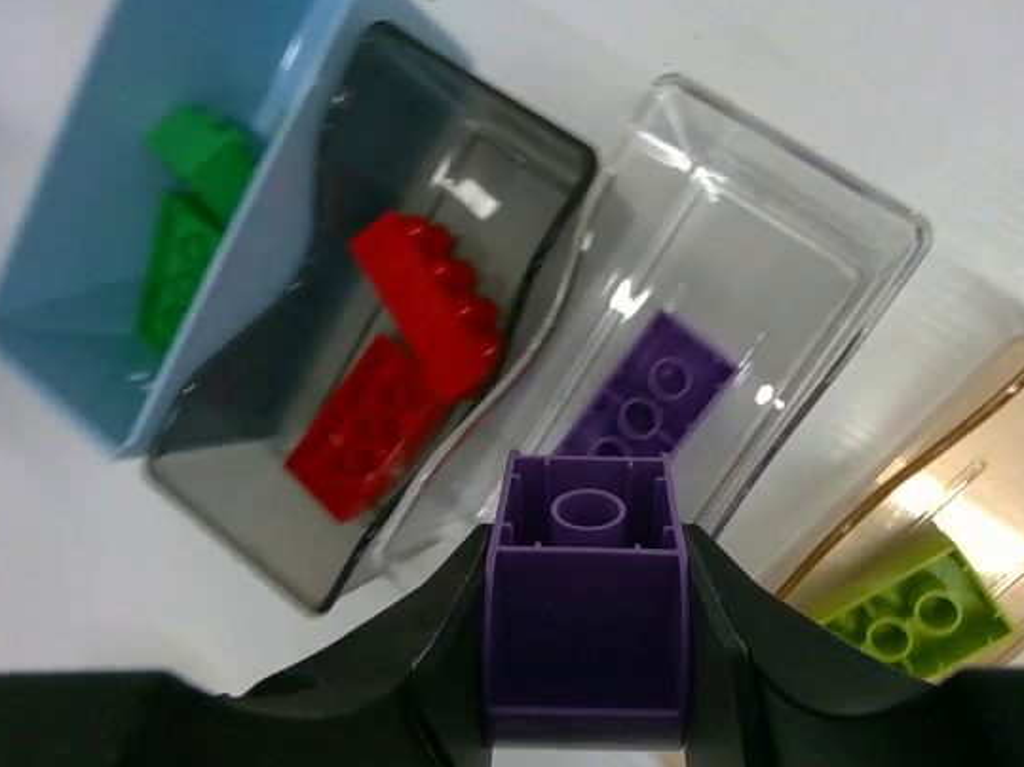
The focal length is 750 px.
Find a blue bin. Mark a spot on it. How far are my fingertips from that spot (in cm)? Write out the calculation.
Where the fingertips would meet: at (586, 537), depth ≈ 14.9 cm
Blue bin: at (242, 40), depth ≈ 26.2 cm
Forward = object depth - fingertip depth = 26.2 - 14.9 = 11.3 cm
Right of the fingertips ≈ -12.4 cm
Down from the fingertips ≈ -15.9 cm
Total distance = √(forward² + right² + down²) = √(11.3² + (-12.4)² + (-15.9)²) = 23.1 cm
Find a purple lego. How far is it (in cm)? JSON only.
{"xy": [584, 638], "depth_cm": 11.5}
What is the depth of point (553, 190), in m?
0.263
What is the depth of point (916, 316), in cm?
23.8
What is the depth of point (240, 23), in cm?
25.7
